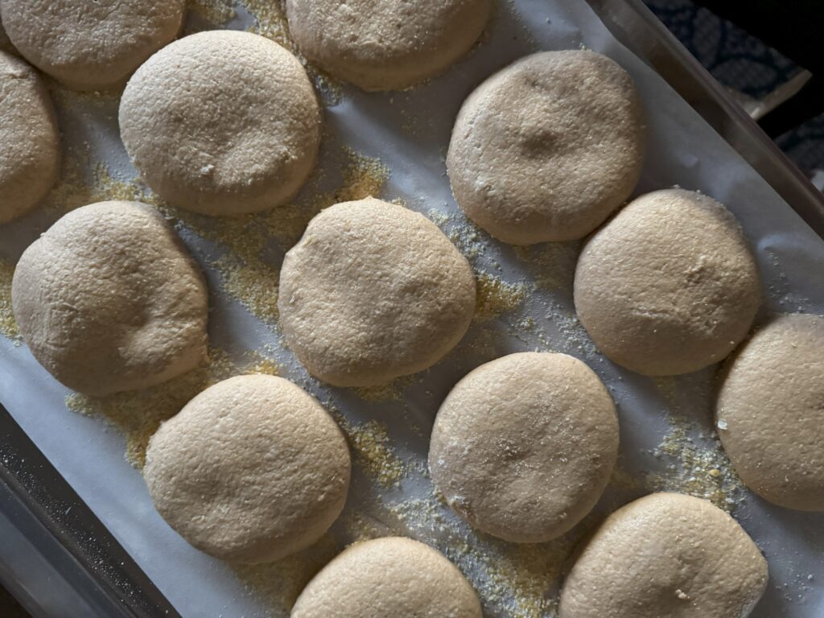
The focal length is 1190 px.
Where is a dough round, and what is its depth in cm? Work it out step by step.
Pixel: (249, 469)
Edge pixels: (145, 475), (349, 464)
Size in the image = √((349 − 145)² + (475 − 464)²) = 204 px
Real size ≈ 8.9 cm
Distance from the camera = focal length × real size ÷ size in the image = 1190 × 8.9 ÷ 204 = 51.9 cm
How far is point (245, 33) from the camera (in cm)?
52.8
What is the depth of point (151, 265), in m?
0.525
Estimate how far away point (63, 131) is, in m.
0.547
